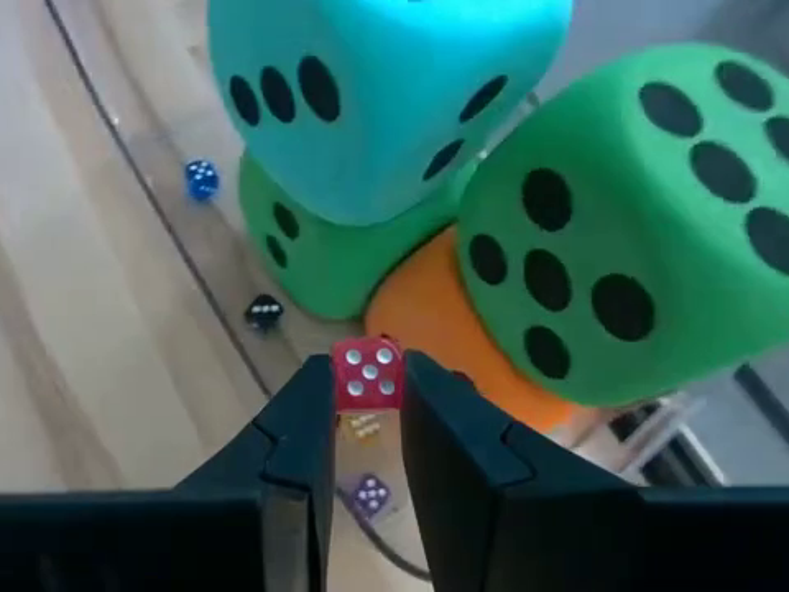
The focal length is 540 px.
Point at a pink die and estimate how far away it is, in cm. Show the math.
Location: (367, 356)
Opposite edges: (366, 337), (371, 411)
Size in the image = sqrt((371 - 366)**2 + (411 - 337)**2) = 74 px
Real size ~ 1.4 cm
Depth = focal length * real size / size in the image = 540 * 1.4 / 74 = 10.2 cm
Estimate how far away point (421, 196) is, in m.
0.192
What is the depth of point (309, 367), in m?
0.099
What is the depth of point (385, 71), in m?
0.127
